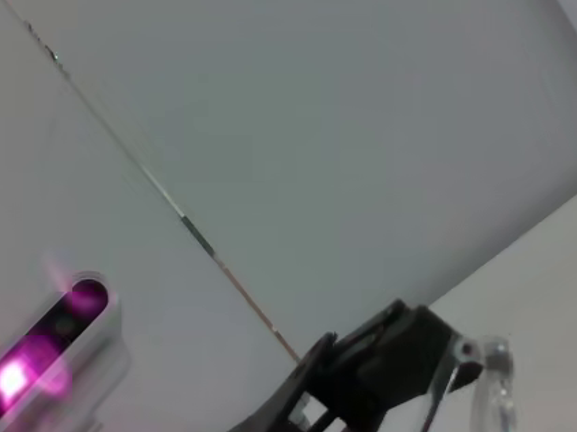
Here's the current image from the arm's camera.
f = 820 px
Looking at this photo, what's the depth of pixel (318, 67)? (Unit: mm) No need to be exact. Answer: about 650 millimetres
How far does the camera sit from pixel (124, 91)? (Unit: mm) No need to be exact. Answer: about 613 millimetres
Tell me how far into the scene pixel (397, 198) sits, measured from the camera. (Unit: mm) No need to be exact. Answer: about 697 millimetres
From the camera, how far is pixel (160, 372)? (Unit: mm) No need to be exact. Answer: about 673 millimetres
